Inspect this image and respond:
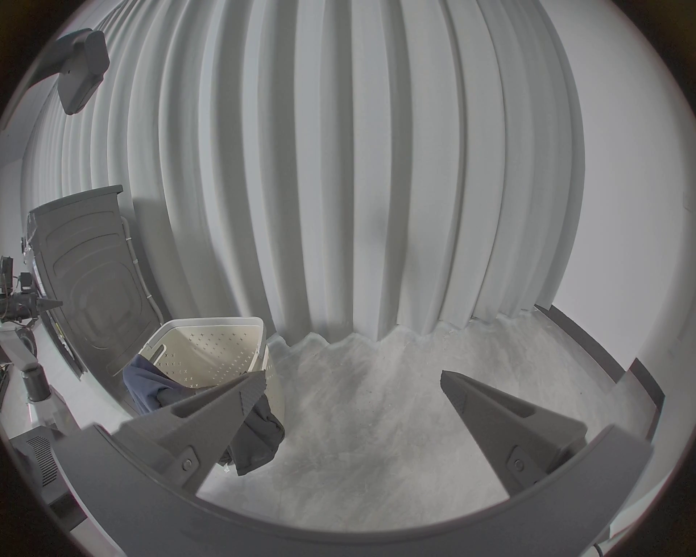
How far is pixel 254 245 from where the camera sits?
700mm

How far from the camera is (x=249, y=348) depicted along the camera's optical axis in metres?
0.538

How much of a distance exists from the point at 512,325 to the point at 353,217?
1.112 metres

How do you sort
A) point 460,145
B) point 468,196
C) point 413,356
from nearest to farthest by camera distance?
point 460,145
point 468,196
point 413,356

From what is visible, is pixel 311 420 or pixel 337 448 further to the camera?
pixel 311 420

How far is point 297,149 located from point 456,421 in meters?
1.092

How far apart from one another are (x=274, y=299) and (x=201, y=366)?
393 millimetres

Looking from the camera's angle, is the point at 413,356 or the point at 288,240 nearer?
the point at 288,240

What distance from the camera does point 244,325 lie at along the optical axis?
50.4cm

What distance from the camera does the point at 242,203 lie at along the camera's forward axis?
0.612m

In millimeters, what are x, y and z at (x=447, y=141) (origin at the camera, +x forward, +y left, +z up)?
(519, -342, 475)

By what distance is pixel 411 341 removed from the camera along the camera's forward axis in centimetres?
87.5

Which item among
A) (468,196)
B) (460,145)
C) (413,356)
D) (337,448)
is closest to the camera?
(337,448)

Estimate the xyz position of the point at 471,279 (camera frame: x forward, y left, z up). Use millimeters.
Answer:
(772, -564, -3)

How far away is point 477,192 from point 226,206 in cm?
95.1

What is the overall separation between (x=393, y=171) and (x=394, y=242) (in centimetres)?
25.1

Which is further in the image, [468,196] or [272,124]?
[468,196]

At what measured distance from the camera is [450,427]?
479 mm

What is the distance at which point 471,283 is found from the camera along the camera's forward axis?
0.779 m

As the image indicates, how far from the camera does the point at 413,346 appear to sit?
845mm

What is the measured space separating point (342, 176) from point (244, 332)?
1.942 feet

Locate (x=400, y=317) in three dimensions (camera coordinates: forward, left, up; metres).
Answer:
(0.915, -0.259, -0.192)

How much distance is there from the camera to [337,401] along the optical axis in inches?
24.05
